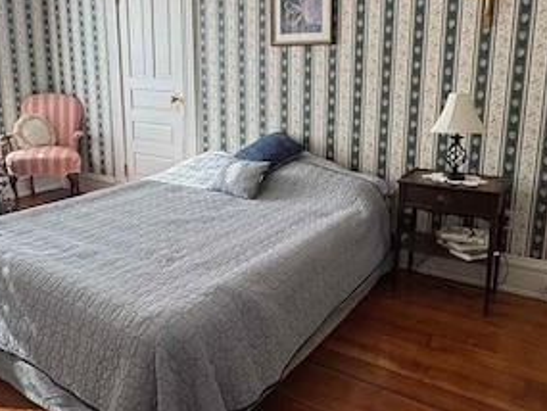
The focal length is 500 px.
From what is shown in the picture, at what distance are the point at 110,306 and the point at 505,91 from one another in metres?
2.37

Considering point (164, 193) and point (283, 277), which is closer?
point (283, 277)

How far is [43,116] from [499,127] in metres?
3.78

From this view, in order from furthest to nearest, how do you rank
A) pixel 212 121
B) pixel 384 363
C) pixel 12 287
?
pixel 212 121
pixel 384 363
pixel 12 287

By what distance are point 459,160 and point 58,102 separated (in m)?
3.56

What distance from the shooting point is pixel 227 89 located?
3789mm

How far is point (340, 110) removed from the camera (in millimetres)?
3318

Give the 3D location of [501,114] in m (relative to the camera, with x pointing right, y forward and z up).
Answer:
(1.27, 2.86, 0.52)

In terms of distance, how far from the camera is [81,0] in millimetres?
4331

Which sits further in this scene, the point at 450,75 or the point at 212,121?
the point at 212,121

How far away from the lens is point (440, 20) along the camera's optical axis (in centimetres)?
287

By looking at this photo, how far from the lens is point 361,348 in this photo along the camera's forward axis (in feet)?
7.91

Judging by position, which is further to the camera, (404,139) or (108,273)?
(404,139)

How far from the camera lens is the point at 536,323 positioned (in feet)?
8.77

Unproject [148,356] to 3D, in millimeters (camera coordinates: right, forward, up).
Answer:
(-375, 1510, -439)

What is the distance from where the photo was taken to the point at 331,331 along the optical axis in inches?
97.5

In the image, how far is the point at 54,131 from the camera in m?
4.59

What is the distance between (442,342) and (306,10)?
216cm

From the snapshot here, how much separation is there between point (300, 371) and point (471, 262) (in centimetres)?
119

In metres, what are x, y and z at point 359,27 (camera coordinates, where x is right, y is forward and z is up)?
(0.54, 3.13, 1.13)

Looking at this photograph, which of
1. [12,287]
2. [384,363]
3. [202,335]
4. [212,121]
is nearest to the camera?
[202,335]

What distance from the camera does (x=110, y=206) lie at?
2.69 m

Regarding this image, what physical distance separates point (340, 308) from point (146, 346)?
4.02 feet
